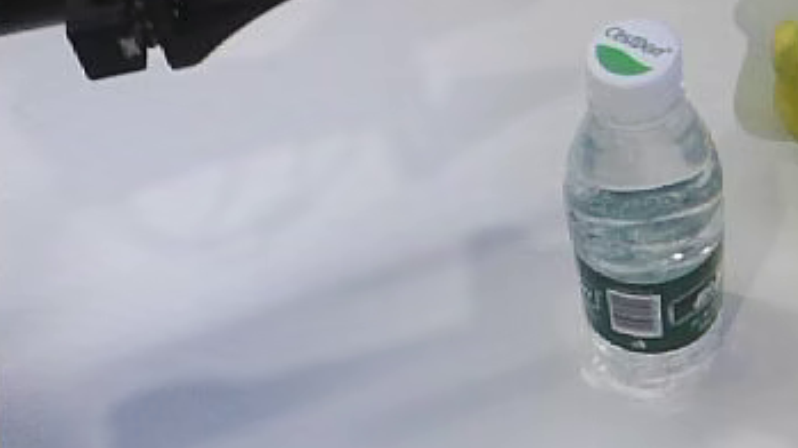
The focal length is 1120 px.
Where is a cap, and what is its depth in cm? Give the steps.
Location: (636, 69)
Edges: (631, 22), (638, 122)
Apparent size = √((638 − 631)² + (122 − 22)²) = 100 px
True size ≈ 3.5 cm
Depth = focal length × true size / apparent size = 1120 × 3.5 / 100 = 39.2 cm
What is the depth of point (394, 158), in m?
0.609
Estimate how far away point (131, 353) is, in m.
0.565
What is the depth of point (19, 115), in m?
0.691
